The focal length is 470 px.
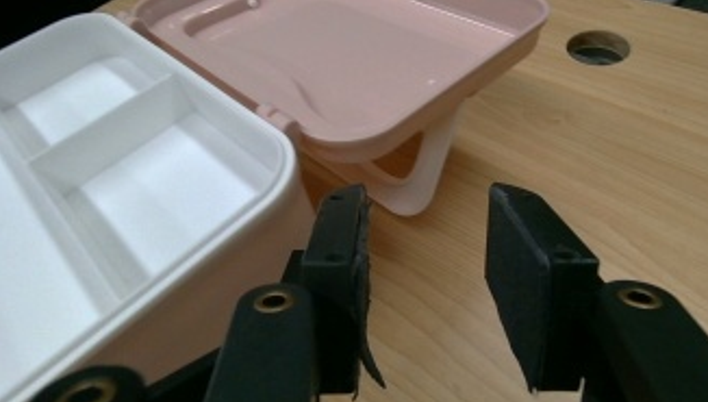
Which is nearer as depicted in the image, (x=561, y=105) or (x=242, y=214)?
(x=242, y=214)

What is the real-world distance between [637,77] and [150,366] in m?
0.367

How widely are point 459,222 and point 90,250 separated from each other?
19.9cm

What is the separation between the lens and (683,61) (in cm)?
34.2

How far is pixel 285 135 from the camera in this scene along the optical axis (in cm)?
18.2

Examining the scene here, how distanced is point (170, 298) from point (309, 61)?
171 millimetres

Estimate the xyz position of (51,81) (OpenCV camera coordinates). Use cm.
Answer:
(-17.8, -7.1, 28.9)

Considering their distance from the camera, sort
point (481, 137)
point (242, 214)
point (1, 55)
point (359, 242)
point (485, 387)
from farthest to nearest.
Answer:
1. point (481, 137)
2. point (1, 55)
3. point (485, 387)
4. point (242, 214)
5. point (359, 242)

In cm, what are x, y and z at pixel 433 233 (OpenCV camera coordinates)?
(5.0, 2.0, 29.6)

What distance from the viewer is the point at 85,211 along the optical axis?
0.214 m

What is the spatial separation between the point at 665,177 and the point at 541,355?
27.3cm

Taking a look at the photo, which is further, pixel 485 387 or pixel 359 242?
pixel 485 387

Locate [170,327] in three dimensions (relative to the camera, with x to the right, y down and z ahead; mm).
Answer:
(-59, 41, 158)

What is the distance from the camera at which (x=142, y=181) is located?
8.67 inches

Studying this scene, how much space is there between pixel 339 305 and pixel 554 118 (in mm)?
310

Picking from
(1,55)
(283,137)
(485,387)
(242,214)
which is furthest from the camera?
(1,55)

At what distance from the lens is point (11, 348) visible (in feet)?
0.593

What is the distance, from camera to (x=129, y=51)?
10.86 inches

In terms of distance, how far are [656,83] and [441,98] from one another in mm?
222

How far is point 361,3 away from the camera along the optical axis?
316mm

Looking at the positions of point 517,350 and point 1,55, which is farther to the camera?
point 1,55

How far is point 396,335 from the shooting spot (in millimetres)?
260

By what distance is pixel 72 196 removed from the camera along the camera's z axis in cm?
22.2
